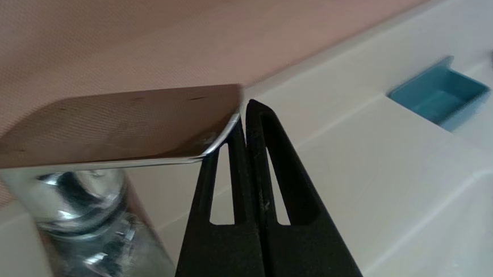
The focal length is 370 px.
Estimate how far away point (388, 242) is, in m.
0.266
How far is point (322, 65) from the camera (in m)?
0.327
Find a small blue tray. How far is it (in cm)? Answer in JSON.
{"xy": [442, 95], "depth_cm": 43.6}
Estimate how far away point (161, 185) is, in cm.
29.6
